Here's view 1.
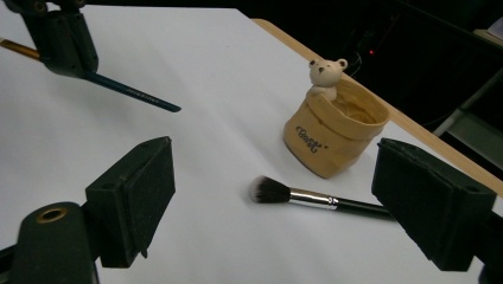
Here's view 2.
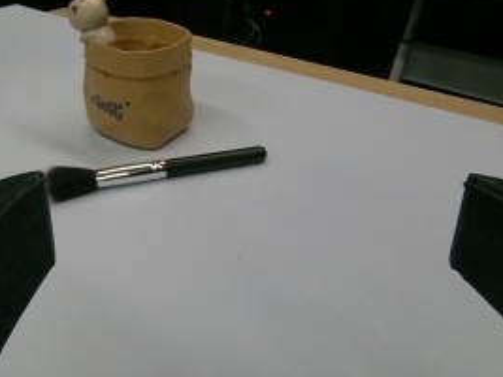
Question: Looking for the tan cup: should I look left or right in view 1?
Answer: right

